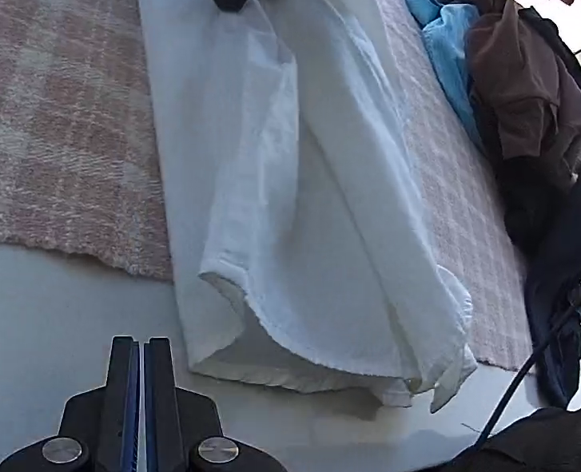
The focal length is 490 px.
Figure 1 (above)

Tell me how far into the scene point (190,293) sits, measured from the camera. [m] ~0.165 m
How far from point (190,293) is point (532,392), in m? ~0.455 m
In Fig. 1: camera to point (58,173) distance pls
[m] ~0.148 m
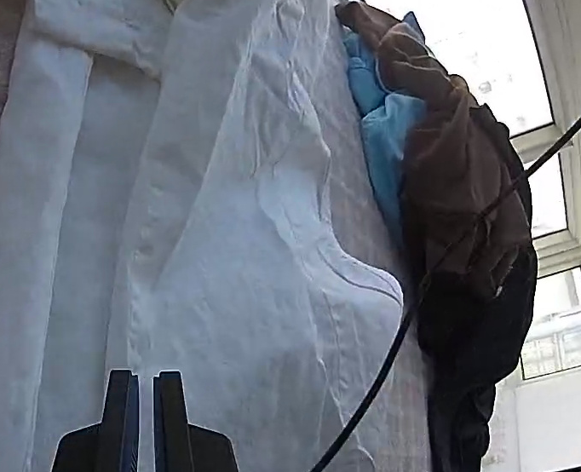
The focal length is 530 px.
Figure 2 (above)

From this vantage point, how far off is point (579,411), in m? ~1.620 m
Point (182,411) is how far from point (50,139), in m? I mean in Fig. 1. ~0.106 m
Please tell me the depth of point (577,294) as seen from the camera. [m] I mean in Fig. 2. ~1.774 m
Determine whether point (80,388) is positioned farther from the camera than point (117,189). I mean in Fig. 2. No
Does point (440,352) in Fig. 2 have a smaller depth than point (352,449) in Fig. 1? No
